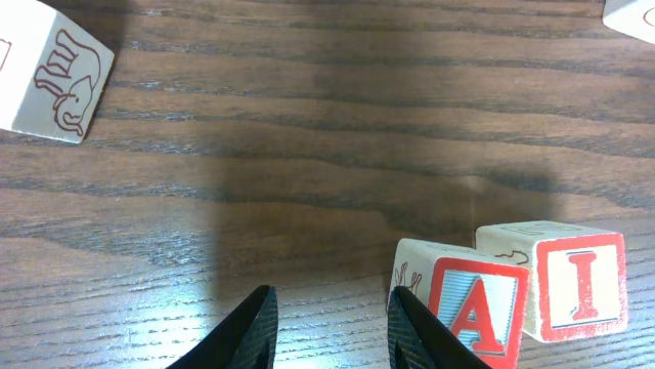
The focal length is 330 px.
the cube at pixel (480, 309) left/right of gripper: Right
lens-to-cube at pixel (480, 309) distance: 8.8 cm
